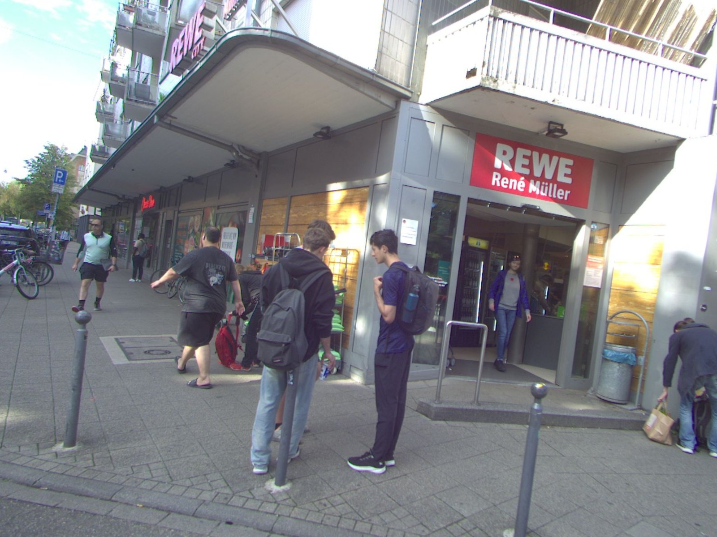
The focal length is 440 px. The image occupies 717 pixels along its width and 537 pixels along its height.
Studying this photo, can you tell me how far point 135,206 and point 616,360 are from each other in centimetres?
2219

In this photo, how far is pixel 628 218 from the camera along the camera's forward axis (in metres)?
5.95

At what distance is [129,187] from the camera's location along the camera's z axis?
61.2 feet

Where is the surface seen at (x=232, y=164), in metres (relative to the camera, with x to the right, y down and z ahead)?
(-2.81, -2.24, 10.17)

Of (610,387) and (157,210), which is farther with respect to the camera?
(157,210)

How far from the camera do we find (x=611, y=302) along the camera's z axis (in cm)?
600

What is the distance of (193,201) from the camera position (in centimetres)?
1322

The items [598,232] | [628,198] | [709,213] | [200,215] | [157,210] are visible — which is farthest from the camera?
[157,210]

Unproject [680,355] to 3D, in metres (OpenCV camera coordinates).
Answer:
(3.49, 0.90, 4.57)

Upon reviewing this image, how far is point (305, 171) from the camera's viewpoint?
7.48m

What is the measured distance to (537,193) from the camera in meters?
5.87

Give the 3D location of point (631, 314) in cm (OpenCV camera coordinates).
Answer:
(370, 60, 577)

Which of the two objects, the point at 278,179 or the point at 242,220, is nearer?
the point at 278,179

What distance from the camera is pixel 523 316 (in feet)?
22.5

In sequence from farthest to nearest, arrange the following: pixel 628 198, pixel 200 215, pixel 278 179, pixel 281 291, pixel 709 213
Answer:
pixel 200 215, pixel 278 179, pixel 628 198, pixel 709 213, pixel 281 291

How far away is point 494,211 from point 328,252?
444 cm

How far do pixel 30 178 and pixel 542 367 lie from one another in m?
83.6

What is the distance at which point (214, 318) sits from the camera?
16.1 feet

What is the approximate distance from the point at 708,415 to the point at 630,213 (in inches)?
105

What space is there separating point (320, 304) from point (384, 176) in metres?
3.07

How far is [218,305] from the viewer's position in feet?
15.9

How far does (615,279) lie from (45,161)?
251 feet
